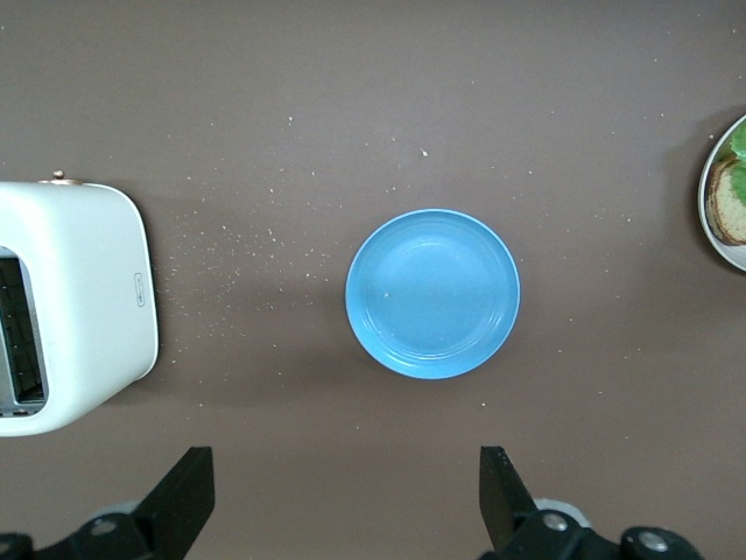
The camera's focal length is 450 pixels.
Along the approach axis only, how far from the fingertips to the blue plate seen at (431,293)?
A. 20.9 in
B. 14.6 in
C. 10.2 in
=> B
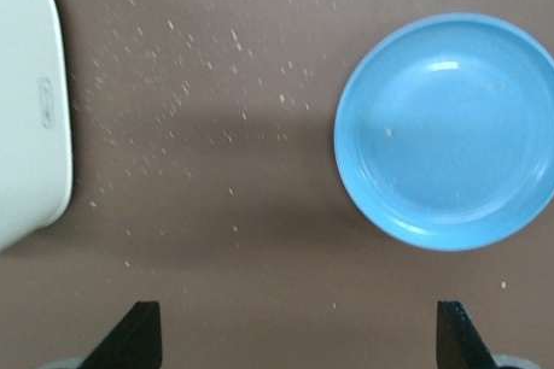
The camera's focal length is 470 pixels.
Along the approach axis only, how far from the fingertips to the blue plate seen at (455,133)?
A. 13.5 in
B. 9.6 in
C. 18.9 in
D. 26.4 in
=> B
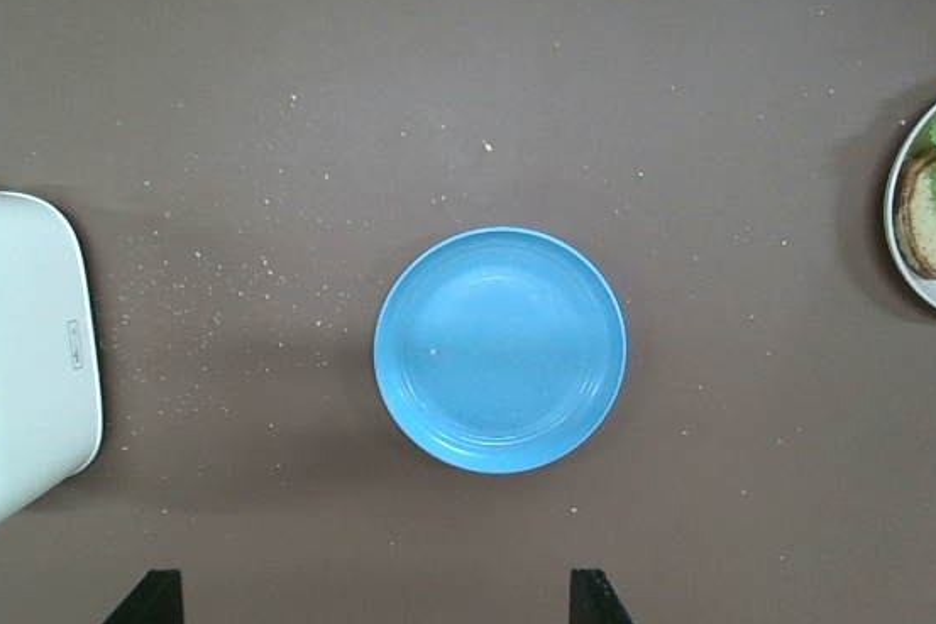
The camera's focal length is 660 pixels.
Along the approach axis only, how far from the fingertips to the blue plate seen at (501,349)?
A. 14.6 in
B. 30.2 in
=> A
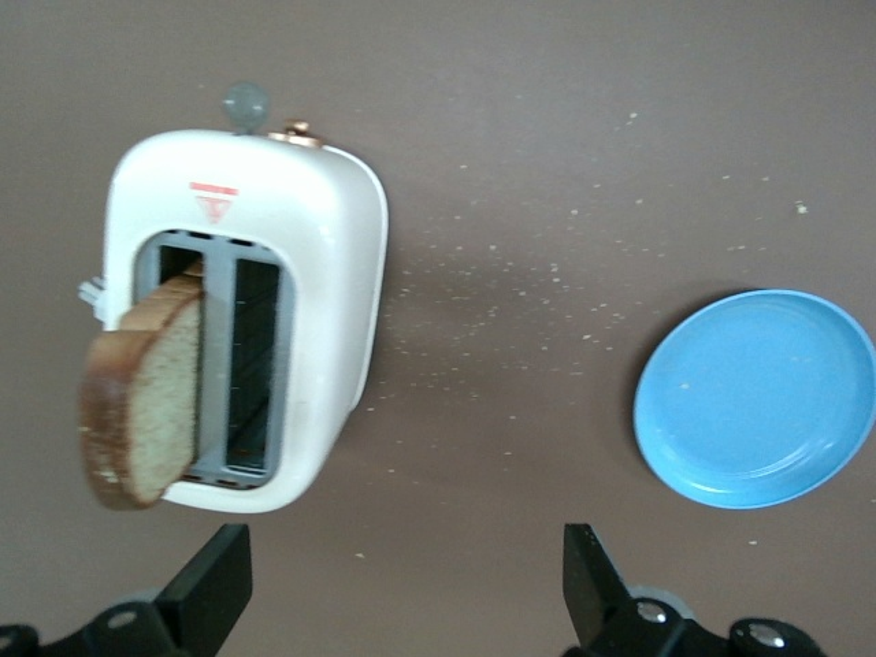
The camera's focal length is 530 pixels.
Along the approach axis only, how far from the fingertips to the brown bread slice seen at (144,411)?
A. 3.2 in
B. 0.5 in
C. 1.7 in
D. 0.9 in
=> A
